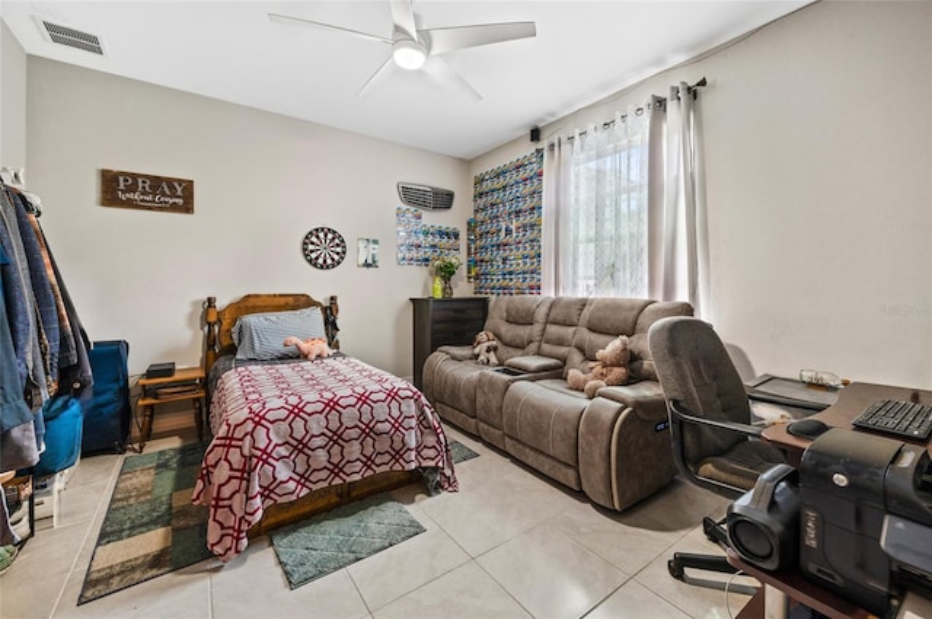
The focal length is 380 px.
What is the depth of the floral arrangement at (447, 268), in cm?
446.1
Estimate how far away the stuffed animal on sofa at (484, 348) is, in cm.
358.8
